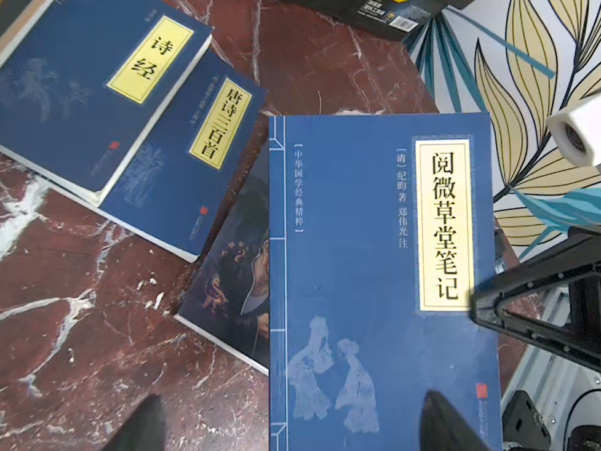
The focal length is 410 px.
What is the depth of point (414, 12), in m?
0.561
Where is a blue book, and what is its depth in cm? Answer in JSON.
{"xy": [381, 228], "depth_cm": 24.0}
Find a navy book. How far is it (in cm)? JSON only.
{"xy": [167, 195], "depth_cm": 33.0}
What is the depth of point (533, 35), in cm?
57.6
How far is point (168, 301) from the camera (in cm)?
32.2
